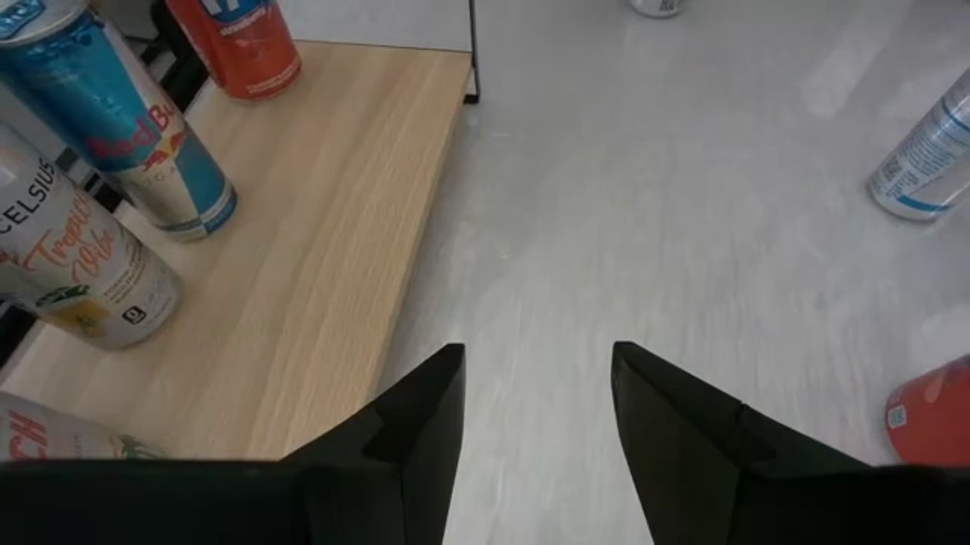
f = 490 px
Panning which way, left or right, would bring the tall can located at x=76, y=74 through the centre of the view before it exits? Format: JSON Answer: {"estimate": "left"}
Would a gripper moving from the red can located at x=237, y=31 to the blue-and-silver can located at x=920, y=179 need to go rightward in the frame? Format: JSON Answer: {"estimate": "yes"}
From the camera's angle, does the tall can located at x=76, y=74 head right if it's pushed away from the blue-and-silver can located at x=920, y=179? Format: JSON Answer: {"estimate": "no"}
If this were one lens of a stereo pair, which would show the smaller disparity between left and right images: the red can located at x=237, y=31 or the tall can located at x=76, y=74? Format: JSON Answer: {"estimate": "the red can"}
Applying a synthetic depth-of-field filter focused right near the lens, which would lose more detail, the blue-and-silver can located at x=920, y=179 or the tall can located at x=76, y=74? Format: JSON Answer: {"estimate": "the blue-and-silver can"}
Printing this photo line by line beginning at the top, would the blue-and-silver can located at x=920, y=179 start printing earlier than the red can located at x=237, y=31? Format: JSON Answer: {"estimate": "no"}
